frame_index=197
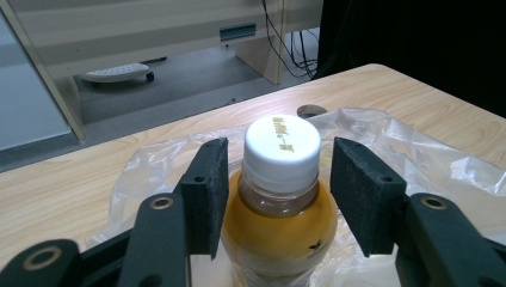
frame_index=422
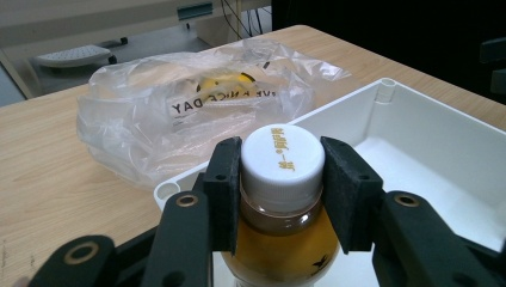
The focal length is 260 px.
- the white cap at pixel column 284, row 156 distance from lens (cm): 8.4
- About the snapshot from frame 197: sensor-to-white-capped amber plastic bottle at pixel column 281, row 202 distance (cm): 9.0
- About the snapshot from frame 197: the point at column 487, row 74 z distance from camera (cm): 98.7
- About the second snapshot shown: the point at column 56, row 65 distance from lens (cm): 157.5
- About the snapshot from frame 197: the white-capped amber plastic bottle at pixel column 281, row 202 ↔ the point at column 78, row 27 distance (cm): 129.0
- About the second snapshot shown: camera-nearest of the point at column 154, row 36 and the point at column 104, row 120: point at column 104, row 120
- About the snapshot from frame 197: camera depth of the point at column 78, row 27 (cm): 104.0
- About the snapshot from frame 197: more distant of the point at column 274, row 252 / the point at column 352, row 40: point at column 352, row 40
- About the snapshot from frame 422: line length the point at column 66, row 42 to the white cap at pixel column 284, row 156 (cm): 148.9
